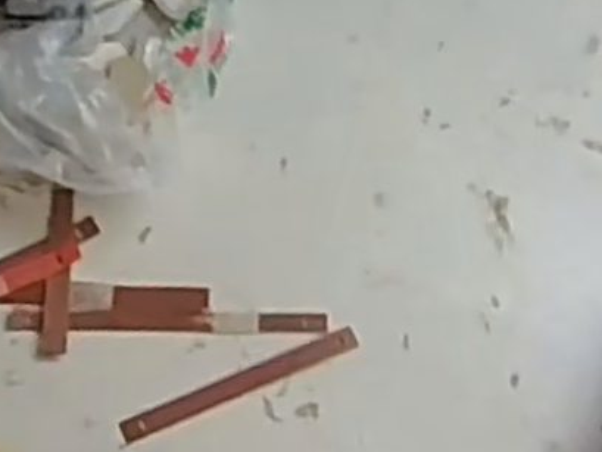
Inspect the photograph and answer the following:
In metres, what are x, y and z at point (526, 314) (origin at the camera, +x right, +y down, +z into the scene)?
(0.102, 0.040, 0.523)

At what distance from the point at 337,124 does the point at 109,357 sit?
16.1 cm

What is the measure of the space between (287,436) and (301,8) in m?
0.225

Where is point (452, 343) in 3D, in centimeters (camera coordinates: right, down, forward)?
(6.8, 5.3, 51.5)

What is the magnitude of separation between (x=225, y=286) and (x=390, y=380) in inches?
3.35

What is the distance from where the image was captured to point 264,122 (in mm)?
557

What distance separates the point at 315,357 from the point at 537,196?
13.7cm

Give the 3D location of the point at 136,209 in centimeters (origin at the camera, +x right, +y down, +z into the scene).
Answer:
(-7.7, -0.8, 53.4)

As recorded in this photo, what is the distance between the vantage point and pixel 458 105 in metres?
0.574

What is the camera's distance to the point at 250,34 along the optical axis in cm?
57.7

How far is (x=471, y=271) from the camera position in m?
0.532

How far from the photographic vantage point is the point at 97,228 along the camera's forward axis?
0.526 metres

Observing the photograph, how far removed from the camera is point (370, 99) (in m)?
0.572

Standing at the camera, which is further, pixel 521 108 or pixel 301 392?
pixel 521 108

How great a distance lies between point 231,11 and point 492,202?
0.163 m

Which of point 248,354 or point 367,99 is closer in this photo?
point 248,354

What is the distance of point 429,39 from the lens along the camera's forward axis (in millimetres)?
594

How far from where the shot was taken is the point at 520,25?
60.1 cm

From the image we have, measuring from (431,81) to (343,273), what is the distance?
119 mm

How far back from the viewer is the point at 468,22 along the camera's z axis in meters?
0.600
